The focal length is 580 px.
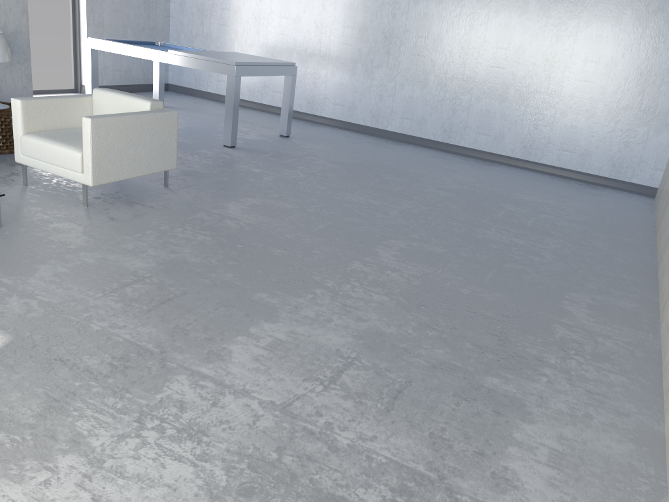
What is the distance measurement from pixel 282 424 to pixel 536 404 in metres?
1.06

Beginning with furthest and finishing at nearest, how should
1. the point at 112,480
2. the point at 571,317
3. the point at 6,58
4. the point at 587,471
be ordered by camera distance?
1. the point at 6,58
2. the point at 571,317
3. the point at 587,471
4. the point at 112,480

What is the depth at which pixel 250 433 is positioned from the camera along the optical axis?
78.1 inches

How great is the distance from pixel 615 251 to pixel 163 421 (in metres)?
3.71

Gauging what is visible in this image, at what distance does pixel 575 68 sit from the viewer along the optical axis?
645 cm

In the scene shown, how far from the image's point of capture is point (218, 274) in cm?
313

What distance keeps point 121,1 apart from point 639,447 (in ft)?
26.8

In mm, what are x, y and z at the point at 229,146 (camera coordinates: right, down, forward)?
(-1081, -1081, 5972)

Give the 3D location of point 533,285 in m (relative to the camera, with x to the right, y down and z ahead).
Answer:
(1.23, 0.21, 3.57)

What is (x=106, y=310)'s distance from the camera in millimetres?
2619

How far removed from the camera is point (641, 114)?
6.29 m

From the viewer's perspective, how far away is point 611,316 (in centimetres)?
329

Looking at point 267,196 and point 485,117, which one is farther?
point 485,117

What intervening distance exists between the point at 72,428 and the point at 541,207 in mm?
4581

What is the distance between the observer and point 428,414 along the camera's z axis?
221 centimetres

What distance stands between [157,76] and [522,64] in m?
4.55

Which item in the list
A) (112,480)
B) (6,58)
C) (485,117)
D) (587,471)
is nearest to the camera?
(112,480)

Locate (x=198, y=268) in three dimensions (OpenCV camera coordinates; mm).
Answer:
(-742, 95, 3169)

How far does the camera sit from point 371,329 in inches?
110

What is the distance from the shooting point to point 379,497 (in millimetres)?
1789

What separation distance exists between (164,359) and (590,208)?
4617 millimetres

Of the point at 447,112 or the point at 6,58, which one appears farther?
the point at 447,112

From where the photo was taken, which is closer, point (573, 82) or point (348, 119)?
point (573, 82)
